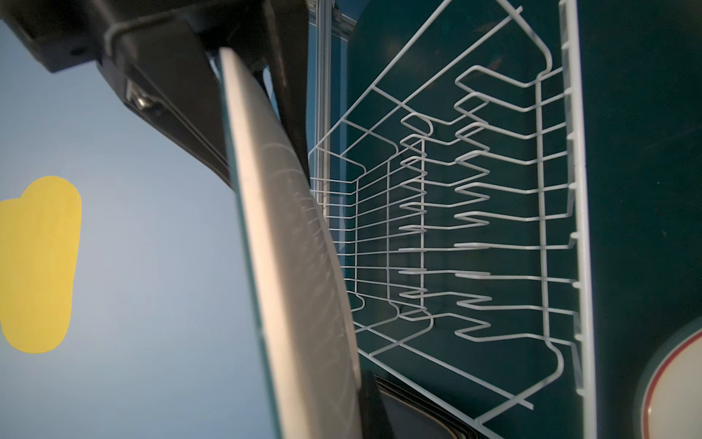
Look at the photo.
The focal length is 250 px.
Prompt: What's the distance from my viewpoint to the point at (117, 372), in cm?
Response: ~39.7 cm

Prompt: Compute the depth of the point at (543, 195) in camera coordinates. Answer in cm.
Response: ~23.4 cm

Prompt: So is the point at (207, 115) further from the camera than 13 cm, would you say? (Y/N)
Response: N

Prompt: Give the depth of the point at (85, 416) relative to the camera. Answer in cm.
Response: ~37.6 cm

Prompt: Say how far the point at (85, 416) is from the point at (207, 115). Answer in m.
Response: ~0.550 m

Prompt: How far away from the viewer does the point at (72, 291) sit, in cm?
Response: ~37.8 cm

